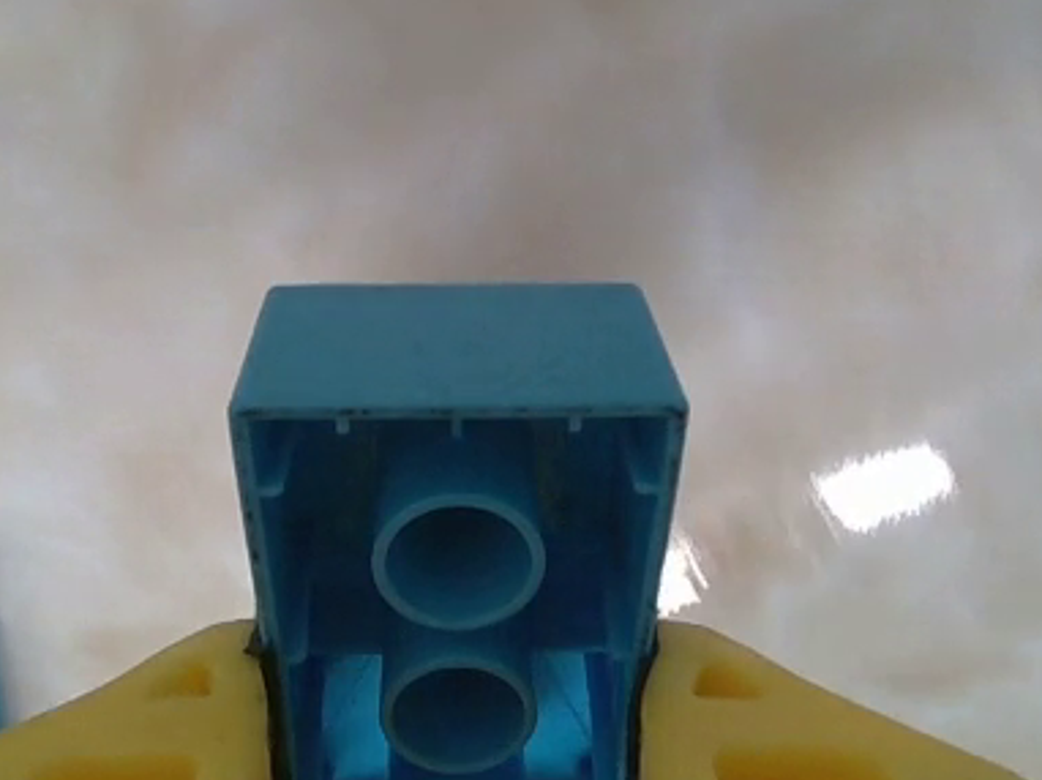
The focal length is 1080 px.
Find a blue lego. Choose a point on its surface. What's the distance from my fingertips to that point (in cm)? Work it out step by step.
Where the fingertips would meet: at (457, 692), depth ≈ 9.3 cm
Blue lego: at (459, 451), depth ≈ 7.9 cm
Forward = object depth - fingertip depth = 7.9 - 9.3 = -1.4 cm
Right of the fingertips ≈ 0.0 cm
Down from the fingertips ≈ -2.3 cm
Straight-line distance = sqrt(forward^2 + right^2 + down^2) = sqrt((-1.4)^2 + 0.0^2 + (-2.3)^2) = 2.7 cm
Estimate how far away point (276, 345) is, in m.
0.08
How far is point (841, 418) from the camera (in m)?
0.16
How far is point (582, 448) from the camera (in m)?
0.08
